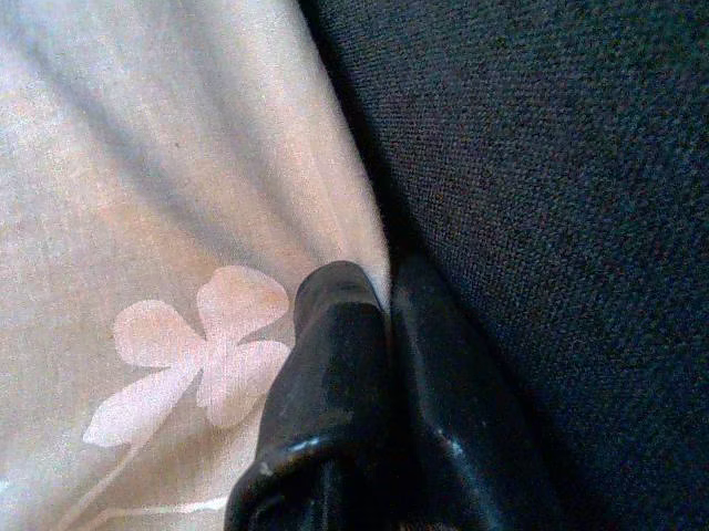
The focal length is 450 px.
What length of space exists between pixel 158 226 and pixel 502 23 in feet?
0.255

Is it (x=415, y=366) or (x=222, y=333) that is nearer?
(x=415, y=366)

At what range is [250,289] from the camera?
10.4 cm

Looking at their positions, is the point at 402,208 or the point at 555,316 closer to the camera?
the point at 555,316

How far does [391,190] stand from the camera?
8.9cm

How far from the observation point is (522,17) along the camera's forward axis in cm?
5.7

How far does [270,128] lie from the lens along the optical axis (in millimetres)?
99

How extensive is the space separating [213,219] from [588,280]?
0.248 feet

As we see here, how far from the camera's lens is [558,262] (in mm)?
63

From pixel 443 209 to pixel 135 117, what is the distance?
0.229 ft

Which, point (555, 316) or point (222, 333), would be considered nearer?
point (555, 316)

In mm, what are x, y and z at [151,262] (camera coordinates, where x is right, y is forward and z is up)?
(-44, 99, 0)

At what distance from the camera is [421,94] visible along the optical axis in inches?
3.01

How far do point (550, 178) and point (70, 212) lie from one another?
0.095 meters

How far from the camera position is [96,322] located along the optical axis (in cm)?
10.1

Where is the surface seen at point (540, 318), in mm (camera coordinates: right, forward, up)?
(29, 67, -9)

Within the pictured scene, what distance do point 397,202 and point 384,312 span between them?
0.89 inches

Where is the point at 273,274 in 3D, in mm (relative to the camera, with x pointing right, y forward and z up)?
(-18, 104, -3)

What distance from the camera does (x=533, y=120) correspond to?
2.39 inches

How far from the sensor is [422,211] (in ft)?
0.273

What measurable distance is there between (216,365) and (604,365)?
79mm
